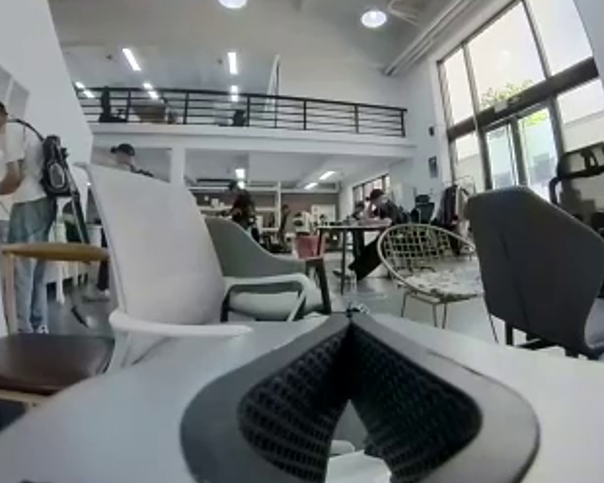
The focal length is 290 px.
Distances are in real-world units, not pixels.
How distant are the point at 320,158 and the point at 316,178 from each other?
69.8 cm

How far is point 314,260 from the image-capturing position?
116.0 centimetres

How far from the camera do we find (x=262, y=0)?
197.51 inches

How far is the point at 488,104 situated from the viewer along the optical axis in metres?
4.215

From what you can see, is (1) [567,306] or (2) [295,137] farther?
(2) [295,137]

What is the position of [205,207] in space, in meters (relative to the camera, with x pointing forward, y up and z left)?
(5.666, 0.618, 1.880)

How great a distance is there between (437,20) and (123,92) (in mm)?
6580

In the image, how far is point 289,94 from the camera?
573.4 cm

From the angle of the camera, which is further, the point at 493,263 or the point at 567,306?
the point at 493,263

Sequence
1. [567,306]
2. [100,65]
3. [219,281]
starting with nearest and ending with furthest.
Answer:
[567,306] → [219,281] → [100,65]

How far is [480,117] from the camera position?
440.1 centimetres

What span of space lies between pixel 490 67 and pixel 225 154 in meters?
5.643

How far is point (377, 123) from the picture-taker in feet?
20.373

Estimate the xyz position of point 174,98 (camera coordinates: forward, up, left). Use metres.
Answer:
(5.541, 2.874, 2.785)

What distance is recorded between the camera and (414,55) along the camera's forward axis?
5.199 m

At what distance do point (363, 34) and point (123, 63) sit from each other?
5501 millimetres

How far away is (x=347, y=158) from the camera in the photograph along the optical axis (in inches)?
254.07

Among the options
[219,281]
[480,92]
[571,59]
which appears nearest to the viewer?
[219,281]

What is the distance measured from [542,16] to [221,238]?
5244 mm

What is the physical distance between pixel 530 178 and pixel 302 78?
491.3 cm

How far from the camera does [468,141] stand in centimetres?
489.4

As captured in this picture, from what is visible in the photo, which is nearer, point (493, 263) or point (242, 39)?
point (493, 263)

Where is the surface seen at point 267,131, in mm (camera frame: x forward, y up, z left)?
(5705, 2210, 740)
